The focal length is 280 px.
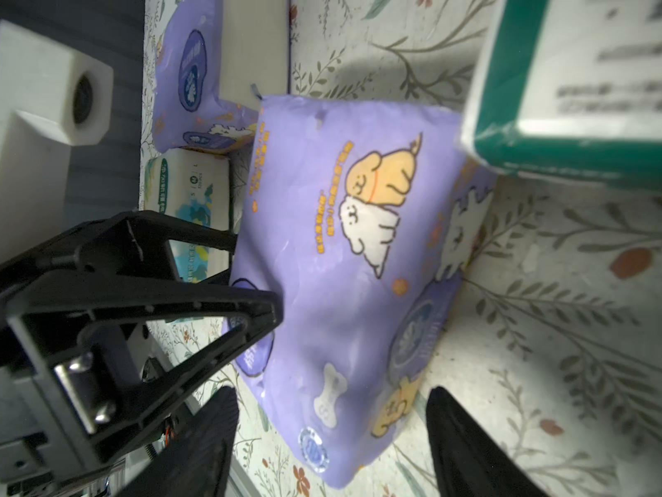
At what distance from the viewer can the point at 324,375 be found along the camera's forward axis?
10.4 centimetres

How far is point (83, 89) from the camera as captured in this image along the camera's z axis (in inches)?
4.12

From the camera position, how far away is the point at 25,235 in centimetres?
11.6

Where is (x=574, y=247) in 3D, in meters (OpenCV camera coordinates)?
(0.086, 0.000, 0.097)

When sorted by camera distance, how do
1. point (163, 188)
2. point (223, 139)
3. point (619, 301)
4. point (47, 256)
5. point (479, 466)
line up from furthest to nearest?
point (163, 188) > point (223, 139) > point (47, 256) > point (619, 301) > point (479, 466)

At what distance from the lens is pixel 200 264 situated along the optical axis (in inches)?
9.76

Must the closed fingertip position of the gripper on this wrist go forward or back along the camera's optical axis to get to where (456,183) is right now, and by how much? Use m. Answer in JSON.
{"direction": "back", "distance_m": 0.017}

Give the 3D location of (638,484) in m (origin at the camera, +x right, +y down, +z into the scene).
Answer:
(0.096, 0.069, 0.087)

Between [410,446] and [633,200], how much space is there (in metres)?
0.133

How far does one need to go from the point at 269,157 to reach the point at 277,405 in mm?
102

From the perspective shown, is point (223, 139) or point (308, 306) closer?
point (308, 306)

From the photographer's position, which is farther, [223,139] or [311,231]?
[223,139]

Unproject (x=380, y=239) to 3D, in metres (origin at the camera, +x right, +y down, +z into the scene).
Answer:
(0.015, -0.003, 0.086)

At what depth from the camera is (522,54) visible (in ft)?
0.195

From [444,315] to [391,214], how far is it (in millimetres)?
54

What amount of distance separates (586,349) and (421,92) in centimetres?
11.9

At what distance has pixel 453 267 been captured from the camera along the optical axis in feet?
0.331

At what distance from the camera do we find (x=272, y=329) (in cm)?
12.0

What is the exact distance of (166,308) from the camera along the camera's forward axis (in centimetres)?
10.6

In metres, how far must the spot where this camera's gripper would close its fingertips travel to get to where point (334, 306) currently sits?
0.030

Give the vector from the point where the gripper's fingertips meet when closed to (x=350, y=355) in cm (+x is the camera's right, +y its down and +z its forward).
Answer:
(0.5, -1.5, 0.0)

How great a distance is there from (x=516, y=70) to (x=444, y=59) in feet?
0.266

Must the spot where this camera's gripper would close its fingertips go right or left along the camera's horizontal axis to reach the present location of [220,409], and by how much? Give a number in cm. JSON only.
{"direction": "left", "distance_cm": 3.5}

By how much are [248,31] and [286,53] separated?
0.032 meters

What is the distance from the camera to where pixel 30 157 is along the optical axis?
4.10 inches

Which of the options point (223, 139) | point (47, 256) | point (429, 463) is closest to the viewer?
point (47, 256)

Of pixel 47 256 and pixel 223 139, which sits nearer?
pixel 47 256
